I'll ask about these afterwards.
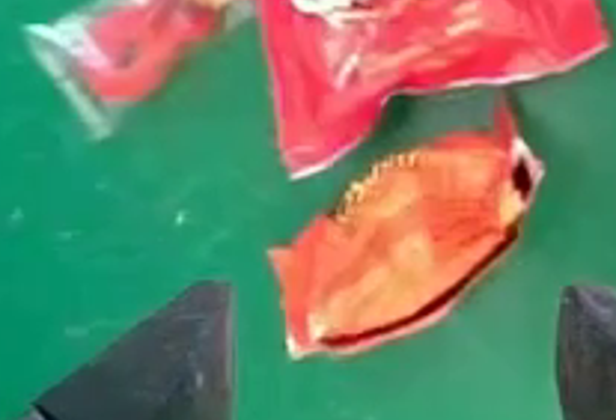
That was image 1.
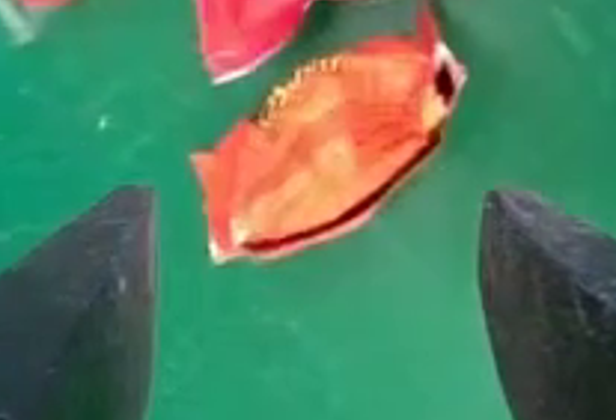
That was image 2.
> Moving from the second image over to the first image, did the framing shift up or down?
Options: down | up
up
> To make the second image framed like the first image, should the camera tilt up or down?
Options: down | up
up
